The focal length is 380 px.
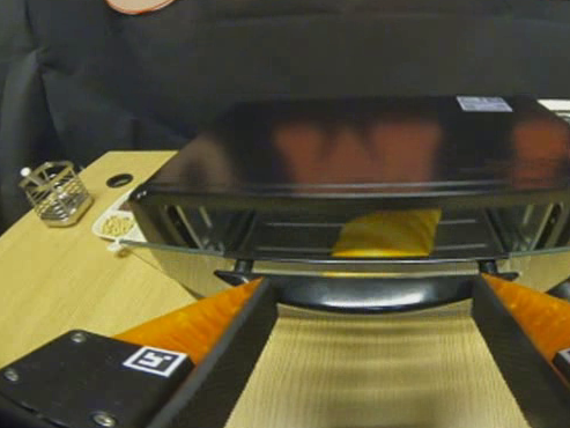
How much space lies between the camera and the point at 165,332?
0.116 metres

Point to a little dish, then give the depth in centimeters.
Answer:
(119, 223), 59.2 centimeters

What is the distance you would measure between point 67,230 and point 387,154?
593mm

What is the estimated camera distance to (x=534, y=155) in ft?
0.776

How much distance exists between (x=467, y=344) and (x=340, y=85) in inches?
27.34

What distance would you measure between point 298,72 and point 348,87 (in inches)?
4.86

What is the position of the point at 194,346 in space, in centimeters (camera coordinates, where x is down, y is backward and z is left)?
(4.8, -11.0, 3.0)

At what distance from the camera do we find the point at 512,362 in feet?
0.311

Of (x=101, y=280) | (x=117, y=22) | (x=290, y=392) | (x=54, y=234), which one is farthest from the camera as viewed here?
(x=117, y=22)

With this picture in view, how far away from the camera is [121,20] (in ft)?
2.769

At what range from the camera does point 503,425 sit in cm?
22.1

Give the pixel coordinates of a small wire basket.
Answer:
(54, 192)

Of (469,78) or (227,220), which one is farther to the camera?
(469,78)

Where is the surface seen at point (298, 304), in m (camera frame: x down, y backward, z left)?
(0.049, -0.175, -0.005)

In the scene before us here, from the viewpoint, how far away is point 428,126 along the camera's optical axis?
30.7cm

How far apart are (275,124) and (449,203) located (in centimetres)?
20.3

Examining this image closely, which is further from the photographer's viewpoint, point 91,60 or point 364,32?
point 91,60

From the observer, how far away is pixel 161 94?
966mm

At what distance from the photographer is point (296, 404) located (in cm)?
29.2

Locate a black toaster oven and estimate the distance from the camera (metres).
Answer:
(387, 152), 0.275 metres
